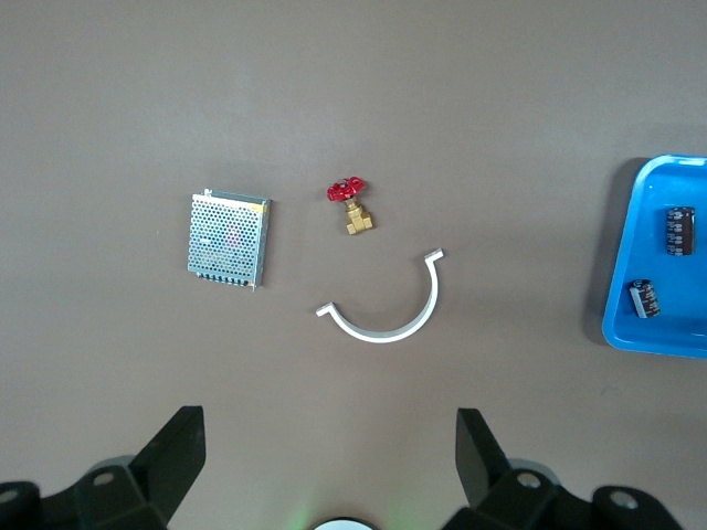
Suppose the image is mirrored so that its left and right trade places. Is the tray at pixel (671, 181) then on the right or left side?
left
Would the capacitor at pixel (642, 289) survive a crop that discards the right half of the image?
no
